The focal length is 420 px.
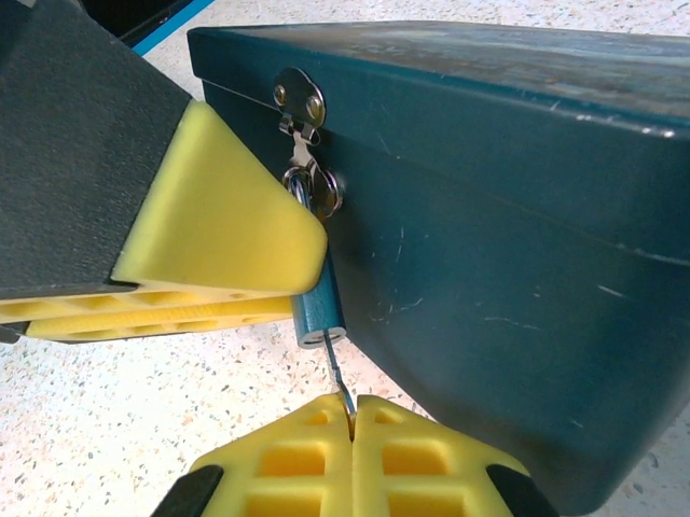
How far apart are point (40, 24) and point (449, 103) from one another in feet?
0.222

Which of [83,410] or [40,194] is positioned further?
[83,410]

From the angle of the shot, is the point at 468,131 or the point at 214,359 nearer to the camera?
the point at 468,131

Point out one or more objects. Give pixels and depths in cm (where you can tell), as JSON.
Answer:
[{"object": "tin", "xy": [516, 215], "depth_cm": 6.8}, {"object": "hasp", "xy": [297, 98], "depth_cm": 9.0}, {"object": "key", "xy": [336, 371]}]

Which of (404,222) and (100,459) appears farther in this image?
(100,459)

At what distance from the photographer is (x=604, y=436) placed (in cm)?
7.4

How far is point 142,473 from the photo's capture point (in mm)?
203

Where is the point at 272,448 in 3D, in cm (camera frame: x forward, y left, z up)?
(7.1, 1.3, -3.1)

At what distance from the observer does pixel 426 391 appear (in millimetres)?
110

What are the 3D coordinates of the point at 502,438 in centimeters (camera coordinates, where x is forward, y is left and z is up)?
(9.5, -3.5, -4.0)

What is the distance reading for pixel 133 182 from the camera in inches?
2.63

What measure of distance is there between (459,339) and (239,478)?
0.173 feet

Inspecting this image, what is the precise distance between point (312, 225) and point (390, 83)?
33 mm

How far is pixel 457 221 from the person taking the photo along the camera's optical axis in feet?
0.254

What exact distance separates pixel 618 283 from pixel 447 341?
0.136 ft

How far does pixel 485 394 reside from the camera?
0.092m

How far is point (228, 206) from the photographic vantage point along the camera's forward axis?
7.5cm

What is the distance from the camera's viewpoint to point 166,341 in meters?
0.243
